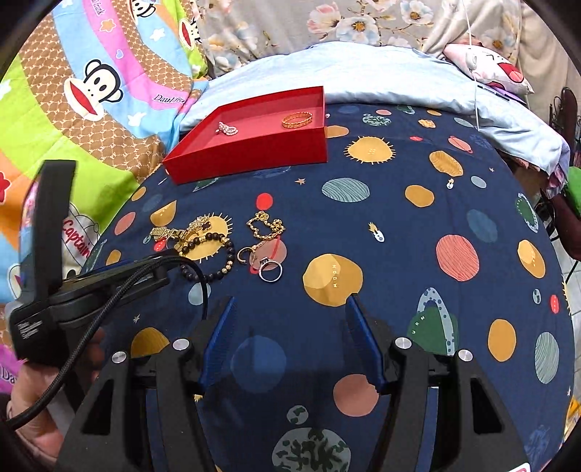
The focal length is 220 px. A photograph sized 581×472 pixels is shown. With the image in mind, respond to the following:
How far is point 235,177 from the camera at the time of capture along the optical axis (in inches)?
11.23

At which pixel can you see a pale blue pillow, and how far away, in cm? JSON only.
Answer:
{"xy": [399, 76], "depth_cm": 45.8}

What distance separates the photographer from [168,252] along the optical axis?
19.8cm

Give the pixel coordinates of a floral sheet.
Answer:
(326,18)

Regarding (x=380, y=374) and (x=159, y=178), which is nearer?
(x=380, y=374)

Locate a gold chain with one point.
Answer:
(267, 225)

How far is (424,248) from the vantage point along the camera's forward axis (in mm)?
171

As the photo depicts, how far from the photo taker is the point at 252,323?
0.541 feet

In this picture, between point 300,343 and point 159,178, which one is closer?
point 300,343

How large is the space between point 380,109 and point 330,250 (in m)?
0.358

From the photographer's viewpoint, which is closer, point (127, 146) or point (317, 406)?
point (317, 406)

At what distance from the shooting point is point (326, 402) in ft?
0.390

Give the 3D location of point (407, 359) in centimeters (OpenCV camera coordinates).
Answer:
(4.0, 4.0, 6.4)

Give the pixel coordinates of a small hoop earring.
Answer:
[245,254]

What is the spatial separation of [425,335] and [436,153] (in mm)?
253

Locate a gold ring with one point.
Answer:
(297, 119)

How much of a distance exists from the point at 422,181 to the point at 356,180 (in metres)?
0.080

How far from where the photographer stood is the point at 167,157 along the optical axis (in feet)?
0.958

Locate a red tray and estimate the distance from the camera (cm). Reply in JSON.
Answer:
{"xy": [254, 159], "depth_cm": 27.4}

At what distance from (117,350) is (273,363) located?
6.60 inches

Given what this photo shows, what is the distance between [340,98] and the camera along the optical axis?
39.1cm

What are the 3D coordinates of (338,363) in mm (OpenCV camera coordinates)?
(32, 80, 134)

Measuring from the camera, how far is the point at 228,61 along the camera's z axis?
2.992ft
